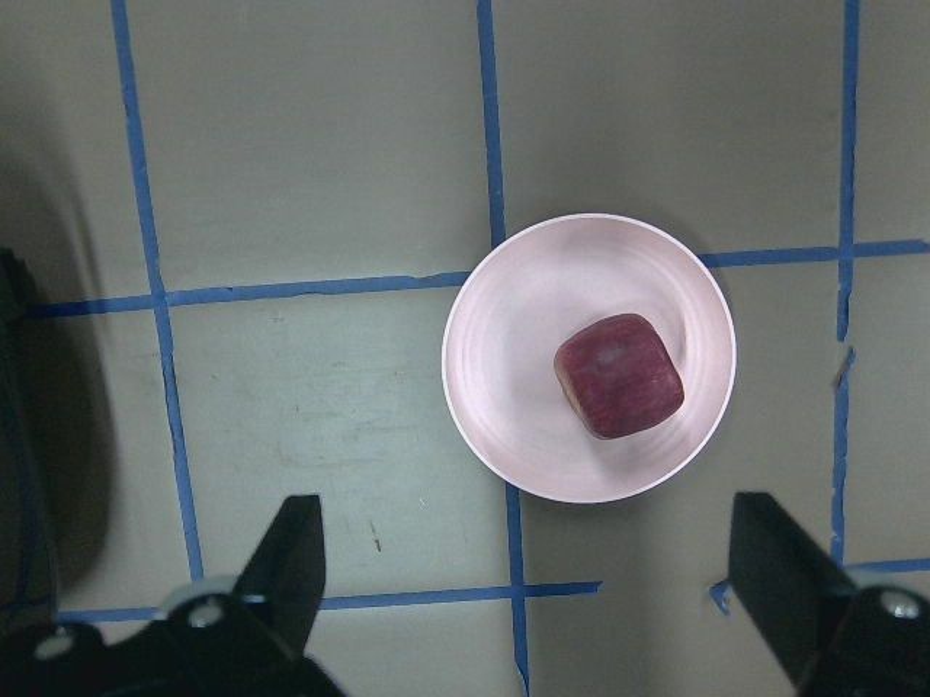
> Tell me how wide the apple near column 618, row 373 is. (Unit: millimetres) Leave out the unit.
66
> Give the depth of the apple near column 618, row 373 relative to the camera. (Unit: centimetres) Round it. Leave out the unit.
40
